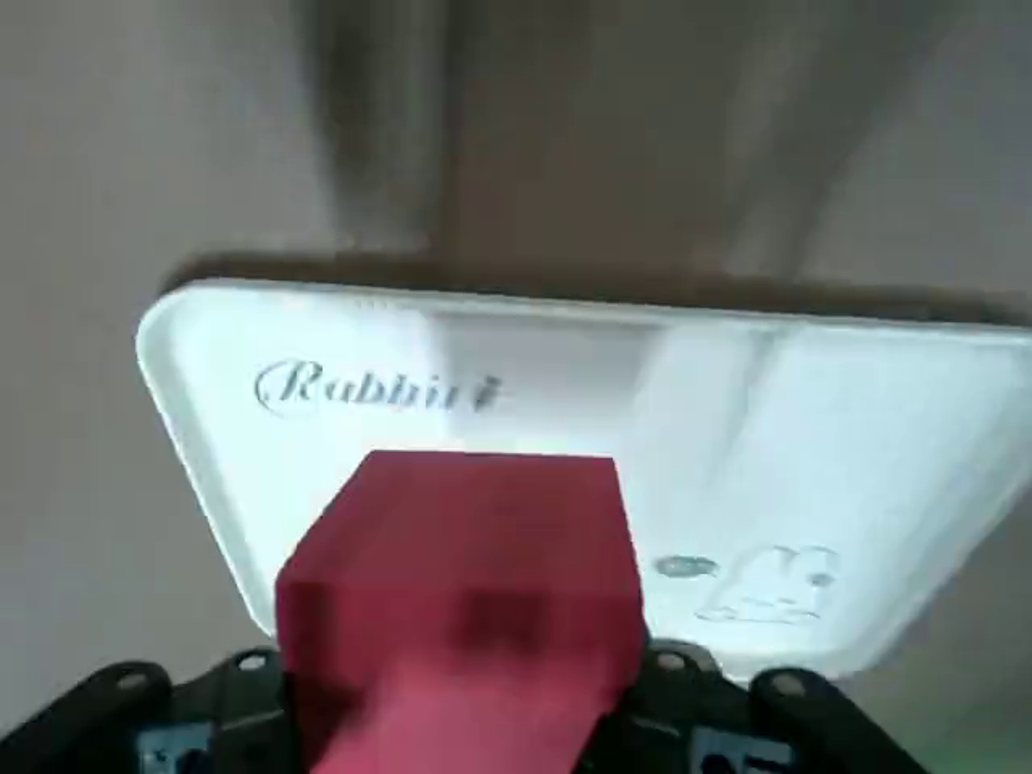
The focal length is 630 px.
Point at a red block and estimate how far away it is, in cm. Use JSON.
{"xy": [460, 624], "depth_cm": 12.0}
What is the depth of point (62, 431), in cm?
23.5
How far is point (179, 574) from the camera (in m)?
0.294
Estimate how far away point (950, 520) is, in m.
0.250
